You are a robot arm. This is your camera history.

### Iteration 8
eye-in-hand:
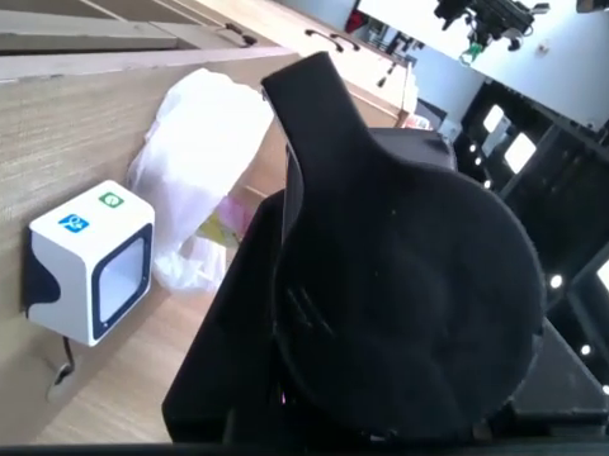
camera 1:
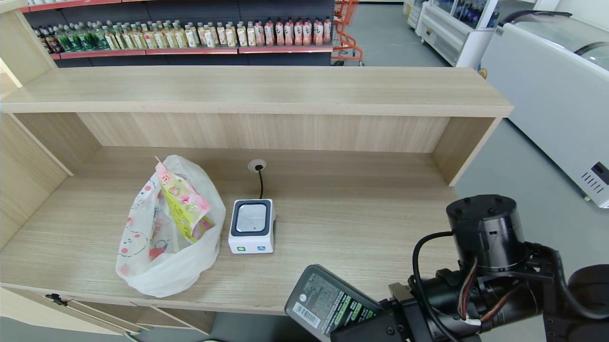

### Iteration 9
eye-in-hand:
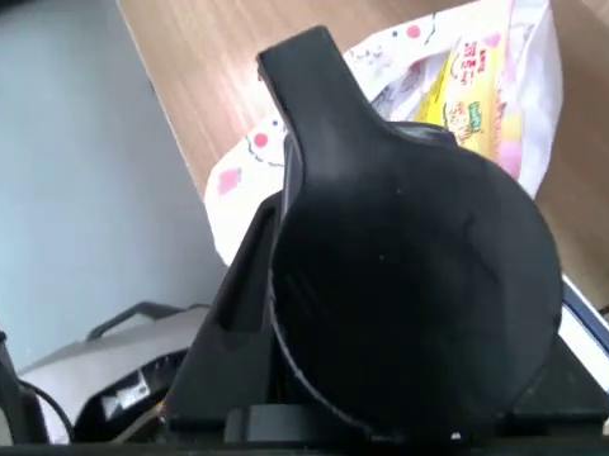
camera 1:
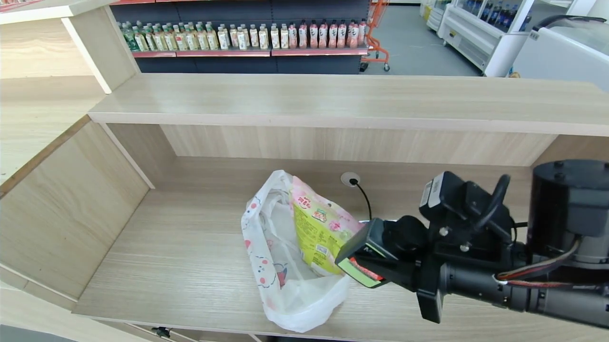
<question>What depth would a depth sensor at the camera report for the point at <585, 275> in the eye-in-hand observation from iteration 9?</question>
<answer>approx. 0.347 m</answer>

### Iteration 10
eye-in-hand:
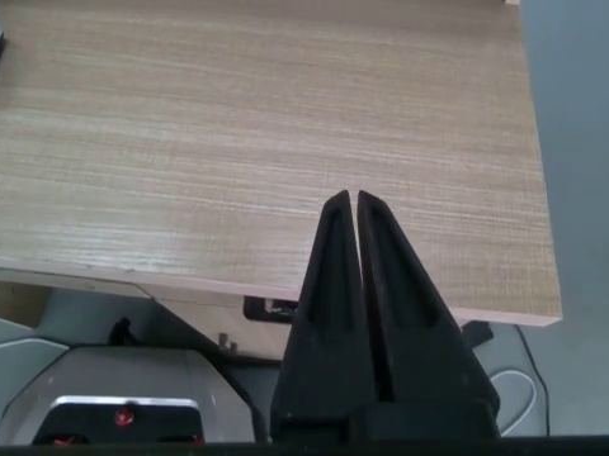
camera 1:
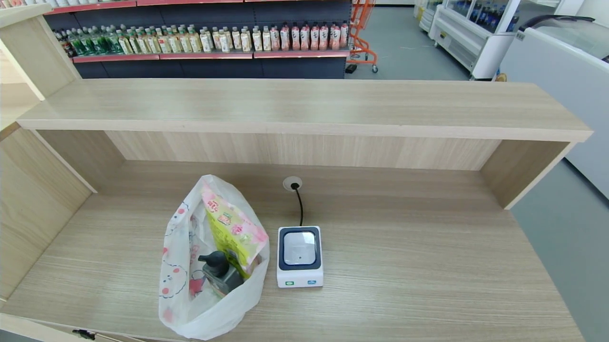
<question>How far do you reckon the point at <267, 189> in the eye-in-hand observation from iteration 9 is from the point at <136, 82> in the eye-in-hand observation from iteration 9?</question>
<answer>approx. 1.271 m</answer>
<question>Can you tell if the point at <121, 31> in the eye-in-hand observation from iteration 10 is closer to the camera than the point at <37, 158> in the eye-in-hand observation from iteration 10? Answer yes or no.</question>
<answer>no</answer>
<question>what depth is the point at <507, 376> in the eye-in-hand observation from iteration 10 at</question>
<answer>approx. 0.962 m</answer>
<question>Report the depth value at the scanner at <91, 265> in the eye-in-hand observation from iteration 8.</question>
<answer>approx. 0.330 m</answer>
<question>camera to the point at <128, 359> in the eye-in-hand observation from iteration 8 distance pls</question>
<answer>approx. 0.682 m</answer>
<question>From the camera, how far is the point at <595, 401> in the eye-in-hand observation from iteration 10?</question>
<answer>approx. 0.949 m</answer>
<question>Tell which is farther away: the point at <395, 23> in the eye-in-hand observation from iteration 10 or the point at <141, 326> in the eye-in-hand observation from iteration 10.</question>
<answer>the point at <141, 326> in the eye-in-hand observation from iteration 10</answer>
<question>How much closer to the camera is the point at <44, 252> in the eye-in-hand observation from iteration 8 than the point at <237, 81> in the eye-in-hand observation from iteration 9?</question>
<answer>0.137 m</answer>
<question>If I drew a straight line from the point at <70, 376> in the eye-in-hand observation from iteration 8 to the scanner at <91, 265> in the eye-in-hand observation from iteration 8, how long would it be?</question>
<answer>approx. 0.317 m</answer>
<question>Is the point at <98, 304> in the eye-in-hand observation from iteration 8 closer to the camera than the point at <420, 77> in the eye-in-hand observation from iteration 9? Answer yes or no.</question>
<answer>yes</answer>
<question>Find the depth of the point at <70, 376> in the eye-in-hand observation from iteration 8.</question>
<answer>approx. 0.557 m</answer>
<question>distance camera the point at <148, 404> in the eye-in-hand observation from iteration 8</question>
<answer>approx. 0.636 m</answer>
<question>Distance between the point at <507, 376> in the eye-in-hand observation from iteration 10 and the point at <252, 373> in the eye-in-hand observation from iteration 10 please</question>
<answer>approx. 0.598 m</answer>
